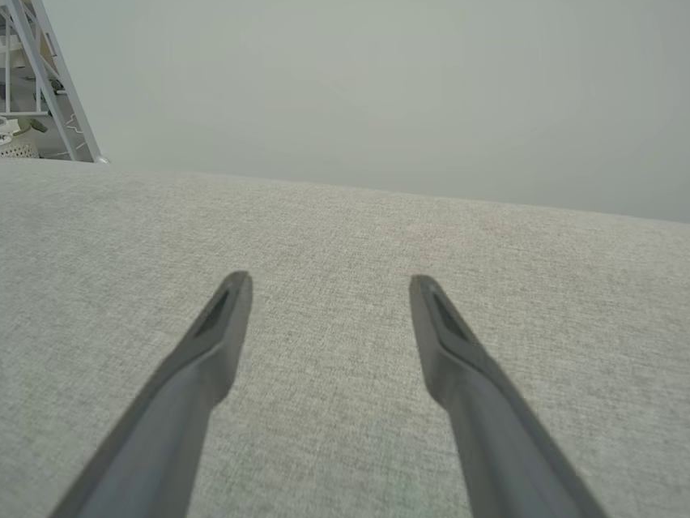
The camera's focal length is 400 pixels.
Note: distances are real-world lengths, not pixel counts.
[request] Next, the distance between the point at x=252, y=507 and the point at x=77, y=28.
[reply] ~722 mm
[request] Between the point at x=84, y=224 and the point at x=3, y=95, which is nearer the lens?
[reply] the point at x=84, y=224
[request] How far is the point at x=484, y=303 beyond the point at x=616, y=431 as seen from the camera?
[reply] ~53 mm
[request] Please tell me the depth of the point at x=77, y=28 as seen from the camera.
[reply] ~558 mm
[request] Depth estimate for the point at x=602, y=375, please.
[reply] ~160 mm
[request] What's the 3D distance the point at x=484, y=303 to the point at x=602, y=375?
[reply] ~54 mm
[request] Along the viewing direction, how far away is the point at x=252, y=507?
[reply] ~120 mm
